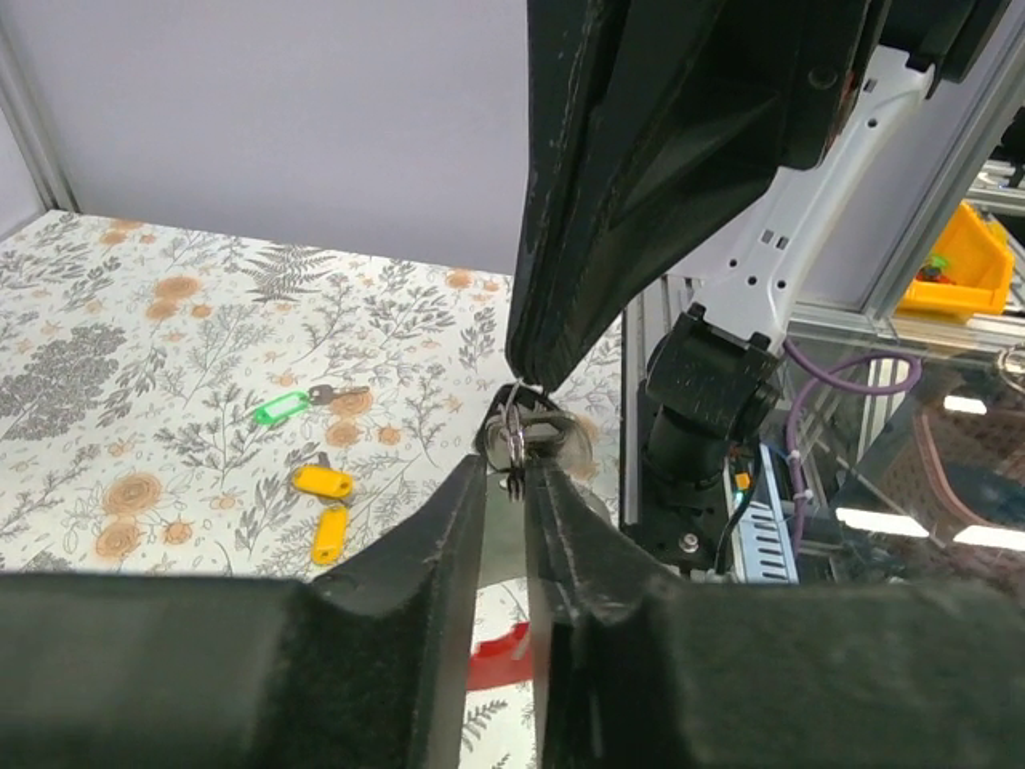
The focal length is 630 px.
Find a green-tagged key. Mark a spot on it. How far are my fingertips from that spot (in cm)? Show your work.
Where the fingertips would meet: pixel (500, 470), depth ≈ 14.9 cm
Green-tagged key: pixel (290, 404), depth ≈ 54.6 cm
Ahead = object depth − fingertip depth = 54.6 − 14.9 = 39.7 cm
Right of the fingertips ≈ -19.4 cm
Down from the fingertips ≈ -0.8 cm
Distance = √(ahead² + right² + down²) = √(39.7² + (-19.4)² + (-0.8)²) = 44.2 cm
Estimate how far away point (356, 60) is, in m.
0.646
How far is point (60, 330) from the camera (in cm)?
59.2
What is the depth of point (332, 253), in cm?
73.6
